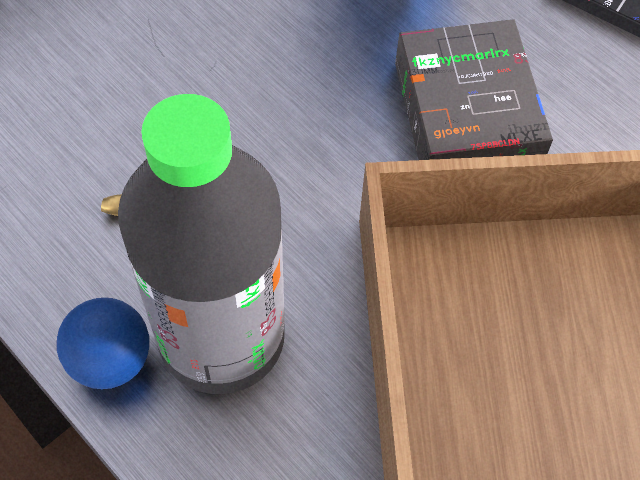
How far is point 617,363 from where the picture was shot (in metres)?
0.498

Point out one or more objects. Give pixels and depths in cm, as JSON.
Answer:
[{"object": "bottle", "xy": [205, 248], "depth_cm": 37.2}, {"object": "box", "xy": [471, 92], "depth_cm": 54.1}]

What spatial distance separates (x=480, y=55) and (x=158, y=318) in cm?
23.9

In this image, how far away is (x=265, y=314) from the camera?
0.435 m

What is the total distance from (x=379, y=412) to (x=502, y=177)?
0.419 ft

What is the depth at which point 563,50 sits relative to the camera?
0.592 meters

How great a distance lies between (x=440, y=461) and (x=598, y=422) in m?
0.079

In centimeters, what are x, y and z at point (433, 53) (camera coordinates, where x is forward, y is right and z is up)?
(55.2, 6.2, 10.1)

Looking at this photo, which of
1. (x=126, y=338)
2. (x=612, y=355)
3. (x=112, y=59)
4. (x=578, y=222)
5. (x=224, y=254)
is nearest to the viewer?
(x=224, y=254)

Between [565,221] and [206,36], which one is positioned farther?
[206,36]

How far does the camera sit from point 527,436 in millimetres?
480

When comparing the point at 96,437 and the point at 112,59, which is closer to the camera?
the point at 96,437

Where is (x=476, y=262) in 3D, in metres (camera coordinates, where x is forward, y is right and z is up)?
(0.522, 0.080, -0.012)

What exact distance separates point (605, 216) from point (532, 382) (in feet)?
0.342

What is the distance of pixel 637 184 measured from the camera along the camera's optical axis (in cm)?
50.9

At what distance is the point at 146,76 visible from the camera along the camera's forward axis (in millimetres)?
578

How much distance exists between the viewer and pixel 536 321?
0.507m

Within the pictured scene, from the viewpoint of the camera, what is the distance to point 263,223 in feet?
1.257
